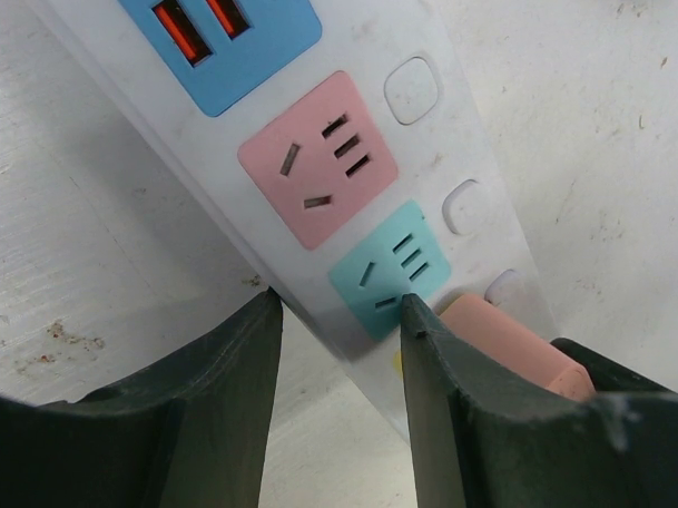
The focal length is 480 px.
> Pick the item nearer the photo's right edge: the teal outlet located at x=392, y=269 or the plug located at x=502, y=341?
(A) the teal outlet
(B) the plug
(B) the plug
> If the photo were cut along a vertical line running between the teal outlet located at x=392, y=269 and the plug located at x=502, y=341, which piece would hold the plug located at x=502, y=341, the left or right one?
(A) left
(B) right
(B) right
